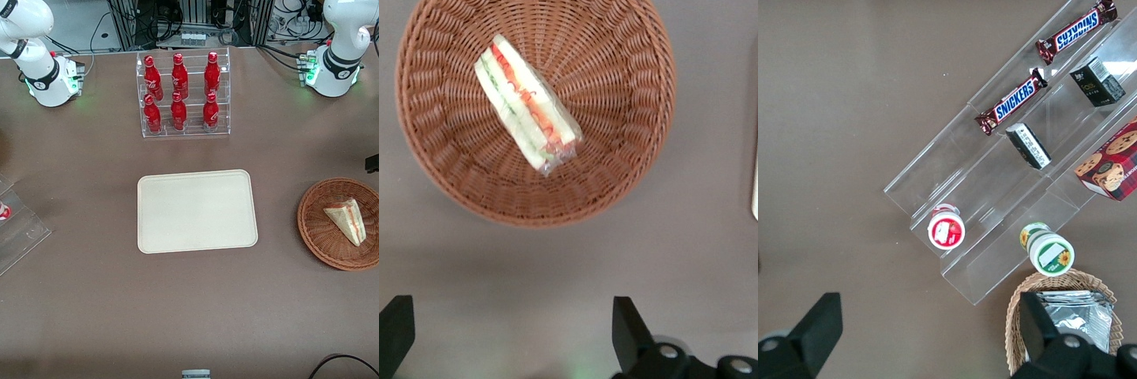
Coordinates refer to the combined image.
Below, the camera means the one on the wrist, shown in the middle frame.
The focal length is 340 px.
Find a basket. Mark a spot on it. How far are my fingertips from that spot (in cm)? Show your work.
Where the fingertips would meet: at (516, 300), depth: about 16.3 cm
Basket: at (609, 170), depth: about 40.8 cm
Ahead = object depth - fingertip depth = 40.8 - 16.3 = 24.5 cm
Right of the fingertips: about 9.4 cm
Down from the fingertips: about -7.8 cm
Straight-line distance = sqrt(ahead^2 + right^2 + down^2) = sqrt(24.5^2 + 9.4^2 + (-7.8)^2) = 27.4 cm
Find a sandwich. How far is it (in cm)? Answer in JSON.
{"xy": [526, 103], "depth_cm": 31.5}
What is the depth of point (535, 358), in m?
0.58
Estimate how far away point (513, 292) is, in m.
0.52
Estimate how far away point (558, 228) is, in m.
0.48
